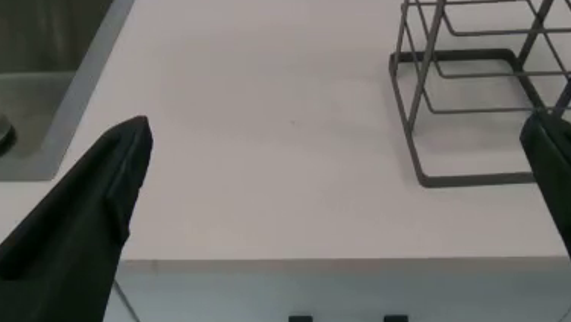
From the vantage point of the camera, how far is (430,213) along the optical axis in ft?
1.15

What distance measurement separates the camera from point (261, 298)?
38.3 centimetres

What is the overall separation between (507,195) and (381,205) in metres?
0.09

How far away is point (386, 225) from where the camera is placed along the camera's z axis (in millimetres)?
346

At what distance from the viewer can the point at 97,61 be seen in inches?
19.18

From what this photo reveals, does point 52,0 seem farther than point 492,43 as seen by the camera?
Yes

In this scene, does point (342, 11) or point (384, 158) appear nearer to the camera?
point (384, 158)

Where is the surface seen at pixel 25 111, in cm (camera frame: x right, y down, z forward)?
(-35.6, -6.7, 69.2)

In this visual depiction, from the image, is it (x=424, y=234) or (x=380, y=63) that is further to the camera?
(x=380, y=63)

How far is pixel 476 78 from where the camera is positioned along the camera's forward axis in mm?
441

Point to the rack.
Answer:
(520, 18)

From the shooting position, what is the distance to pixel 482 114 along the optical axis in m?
0.41

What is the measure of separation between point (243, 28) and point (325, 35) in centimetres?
8.6

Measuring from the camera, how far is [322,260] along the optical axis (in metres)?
0.33

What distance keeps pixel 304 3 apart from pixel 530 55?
23.8 centimetres

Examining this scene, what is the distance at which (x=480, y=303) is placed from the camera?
38.4 cm

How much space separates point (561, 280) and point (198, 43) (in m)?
0.38

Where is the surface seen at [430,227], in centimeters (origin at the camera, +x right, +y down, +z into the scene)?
(10.2, 4.7, 34.3)
